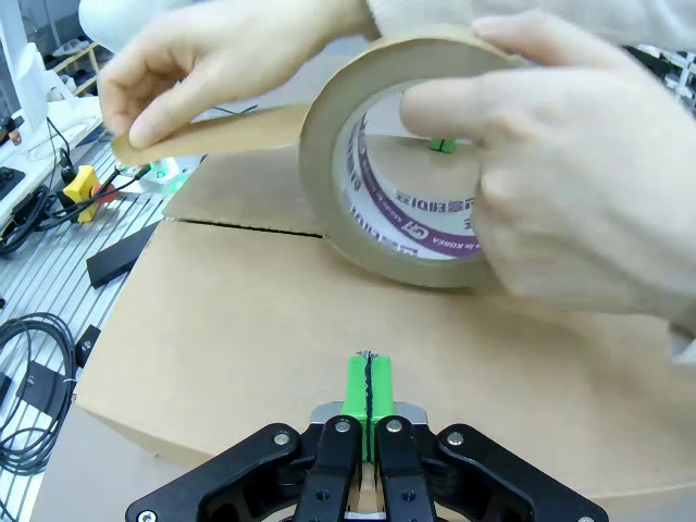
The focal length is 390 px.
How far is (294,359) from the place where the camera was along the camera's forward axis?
17.3cm

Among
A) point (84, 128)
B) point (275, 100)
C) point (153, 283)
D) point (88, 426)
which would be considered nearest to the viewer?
point (153, 283)

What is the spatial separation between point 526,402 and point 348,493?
0.357ft

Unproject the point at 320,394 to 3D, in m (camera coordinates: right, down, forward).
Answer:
(-0.012, 0.052, 0.161)

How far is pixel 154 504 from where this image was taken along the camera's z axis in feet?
0.23

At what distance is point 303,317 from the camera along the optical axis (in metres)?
0.19

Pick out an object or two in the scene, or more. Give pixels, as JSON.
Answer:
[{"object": "tape roll", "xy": [402, 164]}]

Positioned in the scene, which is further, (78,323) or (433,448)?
(78,323)

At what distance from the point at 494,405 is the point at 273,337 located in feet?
0.34

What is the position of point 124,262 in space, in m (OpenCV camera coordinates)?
(-0.336, -0.011, 0.529)

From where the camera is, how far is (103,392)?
0.16 meters

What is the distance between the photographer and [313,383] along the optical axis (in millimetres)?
165

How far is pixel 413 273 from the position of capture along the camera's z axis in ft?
0.64

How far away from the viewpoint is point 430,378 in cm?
16.2

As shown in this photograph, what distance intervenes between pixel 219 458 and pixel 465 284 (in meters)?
0.15

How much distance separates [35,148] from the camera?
2.289ft

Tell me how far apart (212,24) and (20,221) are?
71.3cm
